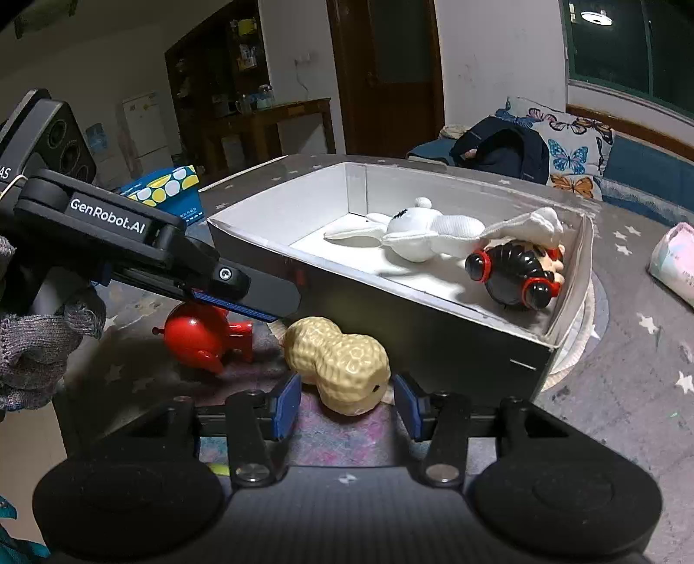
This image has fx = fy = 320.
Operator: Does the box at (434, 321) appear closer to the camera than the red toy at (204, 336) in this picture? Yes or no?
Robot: Yes.
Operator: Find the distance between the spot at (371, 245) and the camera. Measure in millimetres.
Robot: 321
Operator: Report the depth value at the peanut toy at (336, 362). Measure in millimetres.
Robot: 138
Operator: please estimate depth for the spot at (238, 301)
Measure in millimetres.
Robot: 140
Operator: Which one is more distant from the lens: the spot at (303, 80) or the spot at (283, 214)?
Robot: spot at (303, 80)
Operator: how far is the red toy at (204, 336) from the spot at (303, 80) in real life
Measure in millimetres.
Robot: 2762
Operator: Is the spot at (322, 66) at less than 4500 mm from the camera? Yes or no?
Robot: Yes.
